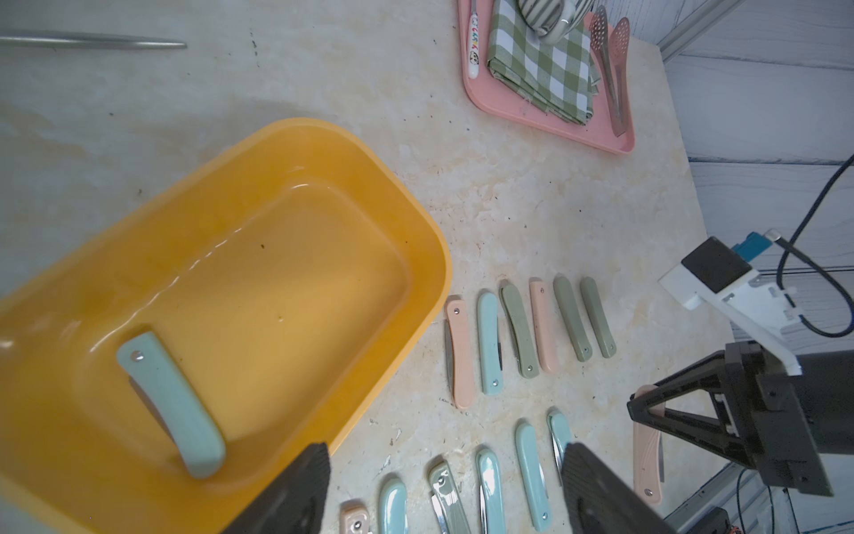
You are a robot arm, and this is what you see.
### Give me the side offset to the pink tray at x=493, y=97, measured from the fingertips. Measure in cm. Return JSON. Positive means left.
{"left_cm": -7.6}

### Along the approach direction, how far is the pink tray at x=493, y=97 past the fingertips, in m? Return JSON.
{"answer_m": 0.368}

